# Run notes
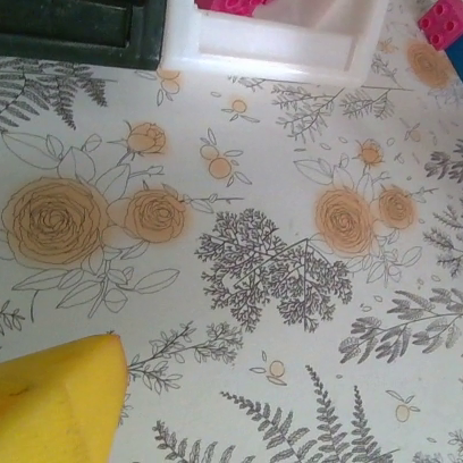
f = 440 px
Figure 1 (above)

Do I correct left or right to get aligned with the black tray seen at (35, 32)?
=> left
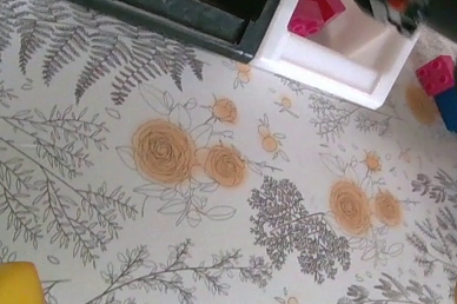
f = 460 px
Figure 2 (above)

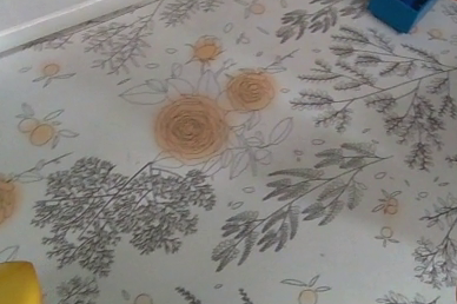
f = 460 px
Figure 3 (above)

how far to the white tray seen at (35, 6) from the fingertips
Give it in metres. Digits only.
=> 0.201
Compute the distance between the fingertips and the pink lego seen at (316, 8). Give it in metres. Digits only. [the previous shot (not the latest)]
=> 0.292
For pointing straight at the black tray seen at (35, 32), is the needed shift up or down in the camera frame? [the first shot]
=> up
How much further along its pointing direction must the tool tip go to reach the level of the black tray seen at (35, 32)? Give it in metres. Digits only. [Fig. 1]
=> 0.118
